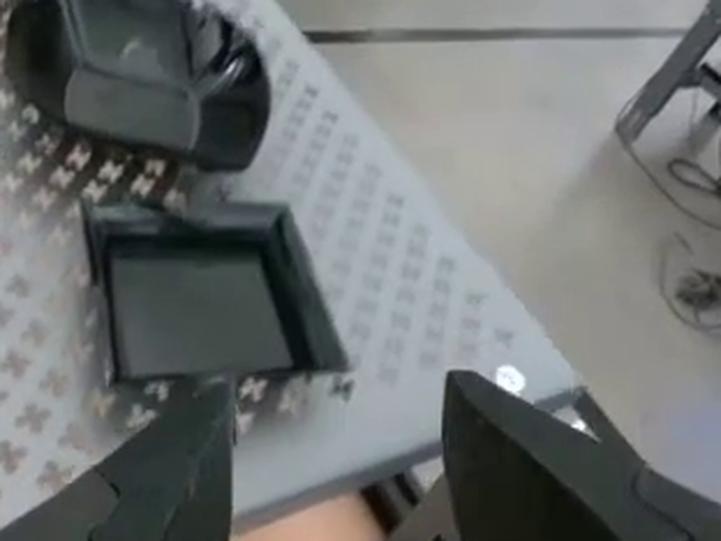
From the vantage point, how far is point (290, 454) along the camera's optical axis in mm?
188

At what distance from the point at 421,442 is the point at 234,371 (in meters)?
0.06

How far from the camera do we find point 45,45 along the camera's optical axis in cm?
23.2

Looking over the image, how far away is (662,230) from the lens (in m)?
2.36

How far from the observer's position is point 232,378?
187 millimetres

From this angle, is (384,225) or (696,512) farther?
(384,225)

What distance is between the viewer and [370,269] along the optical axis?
9.82 inches

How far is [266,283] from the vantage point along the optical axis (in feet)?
0.73

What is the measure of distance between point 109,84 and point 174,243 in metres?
0.06

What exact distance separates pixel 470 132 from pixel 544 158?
9.79 inches

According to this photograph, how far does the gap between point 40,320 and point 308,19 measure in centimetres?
246.5

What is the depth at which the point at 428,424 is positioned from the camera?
0.21 meters

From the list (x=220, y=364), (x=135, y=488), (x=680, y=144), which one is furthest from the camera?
(x=680, y=144)

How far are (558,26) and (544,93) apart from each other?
0.61 metres

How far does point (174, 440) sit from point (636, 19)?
12.478 feet

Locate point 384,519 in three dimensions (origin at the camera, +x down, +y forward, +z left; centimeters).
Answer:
(11.6, 35.3, -1.0)

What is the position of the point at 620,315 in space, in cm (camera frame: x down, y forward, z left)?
(11.5, 200.5, -65.0)

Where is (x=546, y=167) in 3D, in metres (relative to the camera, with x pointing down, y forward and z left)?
(-0.314, 2.374, -0.553)

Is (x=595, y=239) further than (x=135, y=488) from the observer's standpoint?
Yes

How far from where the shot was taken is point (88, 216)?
20.4 centimetres

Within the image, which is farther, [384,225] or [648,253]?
[648,253]

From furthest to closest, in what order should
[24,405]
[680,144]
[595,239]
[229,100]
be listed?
[680,144], [595,239], [229,100], [24,405]

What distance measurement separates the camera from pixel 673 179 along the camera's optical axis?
8.532 ft
